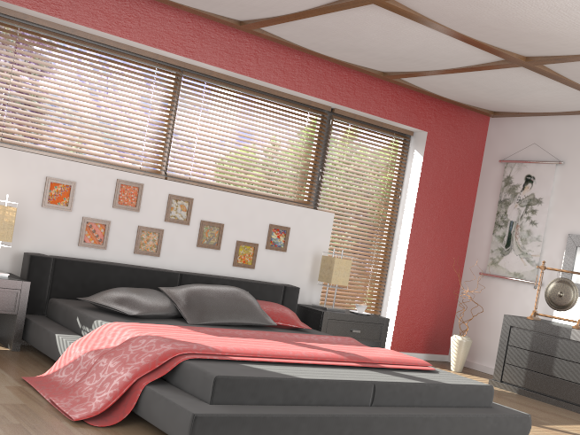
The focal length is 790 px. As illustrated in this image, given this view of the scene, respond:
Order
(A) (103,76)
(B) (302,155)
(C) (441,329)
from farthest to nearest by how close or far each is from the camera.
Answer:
(C) (441,329) > (B) (302,155) > (A) (103,76)

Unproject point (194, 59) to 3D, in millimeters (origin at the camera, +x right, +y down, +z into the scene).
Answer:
(-698, -1146, 5800)

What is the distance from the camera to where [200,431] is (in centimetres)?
307

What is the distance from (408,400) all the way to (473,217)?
158 inches

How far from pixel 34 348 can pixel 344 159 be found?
3.29m

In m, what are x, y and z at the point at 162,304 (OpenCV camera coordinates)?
(-0.79, 0.54, 4.86)

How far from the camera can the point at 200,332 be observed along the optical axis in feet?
14.2

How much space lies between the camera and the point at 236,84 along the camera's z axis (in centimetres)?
627

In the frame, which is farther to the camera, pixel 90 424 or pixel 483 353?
pixel 483 353

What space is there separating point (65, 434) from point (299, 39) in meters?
3.53

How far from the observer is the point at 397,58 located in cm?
565

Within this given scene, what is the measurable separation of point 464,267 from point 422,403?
12.5 ft

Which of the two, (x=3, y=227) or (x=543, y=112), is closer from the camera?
(x=3, y=227)

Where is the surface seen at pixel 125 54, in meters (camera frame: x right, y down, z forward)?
(-1.18, -1.16, 5.68)

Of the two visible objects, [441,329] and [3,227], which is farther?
[441,329]

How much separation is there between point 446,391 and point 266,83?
3.05 metres

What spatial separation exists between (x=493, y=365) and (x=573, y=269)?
1.18 meters

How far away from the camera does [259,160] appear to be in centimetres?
642

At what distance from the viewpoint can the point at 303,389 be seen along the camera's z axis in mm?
3559

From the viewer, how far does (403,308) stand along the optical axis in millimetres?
7247

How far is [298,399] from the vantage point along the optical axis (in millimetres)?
3549

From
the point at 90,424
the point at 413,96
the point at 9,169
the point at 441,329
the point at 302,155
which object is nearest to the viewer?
the point at 90,424

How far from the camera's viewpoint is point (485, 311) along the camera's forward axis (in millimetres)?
7385
